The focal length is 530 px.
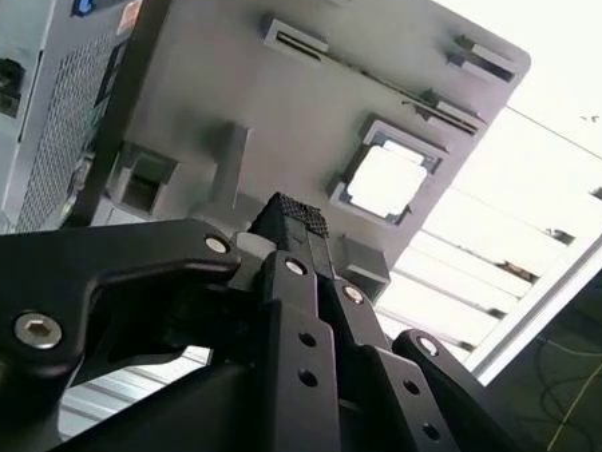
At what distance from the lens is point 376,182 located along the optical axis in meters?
0.361

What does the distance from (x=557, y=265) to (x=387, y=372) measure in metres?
0.372

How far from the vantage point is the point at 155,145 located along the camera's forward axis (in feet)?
1.172

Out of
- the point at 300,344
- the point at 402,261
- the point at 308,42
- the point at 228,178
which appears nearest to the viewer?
the point at 300,344

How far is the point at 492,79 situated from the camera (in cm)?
32.5

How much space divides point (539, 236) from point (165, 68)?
0.969 ft

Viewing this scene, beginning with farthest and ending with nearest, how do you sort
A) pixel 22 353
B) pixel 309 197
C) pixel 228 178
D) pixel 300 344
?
pixel 309 197 → pixel 228 178 → pixel 300 344 → pixel 22 353

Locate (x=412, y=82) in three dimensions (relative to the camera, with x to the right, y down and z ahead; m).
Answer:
(0.070, -0.090, 0.345)

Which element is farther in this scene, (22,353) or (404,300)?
(404,300)

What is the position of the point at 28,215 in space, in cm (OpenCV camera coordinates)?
(-13.1, -0.5, 24.5)

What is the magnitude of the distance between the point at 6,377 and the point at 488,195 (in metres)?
0.374

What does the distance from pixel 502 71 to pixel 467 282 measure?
0.172 meters

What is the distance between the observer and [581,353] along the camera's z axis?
1.516m

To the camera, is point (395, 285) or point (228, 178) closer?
point (228, 178)

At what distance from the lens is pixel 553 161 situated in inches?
15.10

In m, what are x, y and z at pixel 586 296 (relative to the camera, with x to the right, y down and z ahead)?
(0.717, 0.178, 1.383)

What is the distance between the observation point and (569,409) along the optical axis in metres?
1.629

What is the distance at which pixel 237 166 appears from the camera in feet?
0.974

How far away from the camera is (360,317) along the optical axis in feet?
0.401

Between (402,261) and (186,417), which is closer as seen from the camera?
(186,417)

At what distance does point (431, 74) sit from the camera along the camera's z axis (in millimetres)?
344

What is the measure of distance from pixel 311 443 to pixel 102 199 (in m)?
0.346

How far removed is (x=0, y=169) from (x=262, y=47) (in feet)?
0.619
